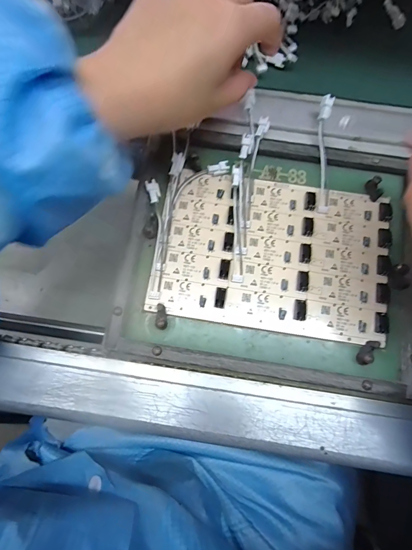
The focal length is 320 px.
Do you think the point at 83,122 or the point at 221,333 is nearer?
the point at 83,122

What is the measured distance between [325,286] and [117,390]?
18.5cm

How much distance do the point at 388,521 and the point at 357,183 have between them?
1.887 feet

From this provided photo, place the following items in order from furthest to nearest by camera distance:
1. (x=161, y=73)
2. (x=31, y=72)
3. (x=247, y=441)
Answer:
(x=247, y=441), (x=161, y=73), (x=31, y=72)

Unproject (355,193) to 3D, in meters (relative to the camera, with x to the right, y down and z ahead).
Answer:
(0.134, -0.072, 0.288)

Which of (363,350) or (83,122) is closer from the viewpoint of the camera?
(83,122)

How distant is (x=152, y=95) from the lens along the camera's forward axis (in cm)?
19.0

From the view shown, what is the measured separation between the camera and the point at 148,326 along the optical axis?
0.862 ft

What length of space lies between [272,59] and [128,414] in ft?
1.113

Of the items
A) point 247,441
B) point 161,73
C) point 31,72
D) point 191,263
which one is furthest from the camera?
point 191,263

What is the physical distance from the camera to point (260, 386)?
24.7 cm

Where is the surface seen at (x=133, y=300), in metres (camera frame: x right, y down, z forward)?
(-0.060, 0.021, 0.265)

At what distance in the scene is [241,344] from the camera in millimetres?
259

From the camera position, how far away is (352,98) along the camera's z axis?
1.021ft

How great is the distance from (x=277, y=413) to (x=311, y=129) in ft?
0.807

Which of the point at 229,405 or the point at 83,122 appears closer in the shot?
the point at 83,122

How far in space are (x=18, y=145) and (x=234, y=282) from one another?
175 mm

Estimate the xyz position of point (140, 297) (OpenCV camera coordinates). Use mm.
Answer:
(-54, 18, 267)

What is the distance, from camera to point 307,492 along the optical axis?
408mm

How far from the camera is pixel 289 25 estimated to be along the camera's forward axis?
0.309m

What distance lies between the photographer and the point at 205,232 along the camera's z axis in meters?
0.279

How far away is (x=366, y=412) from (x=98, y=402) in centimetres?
20.0

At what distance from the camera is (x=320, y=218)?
28.1 centimetres
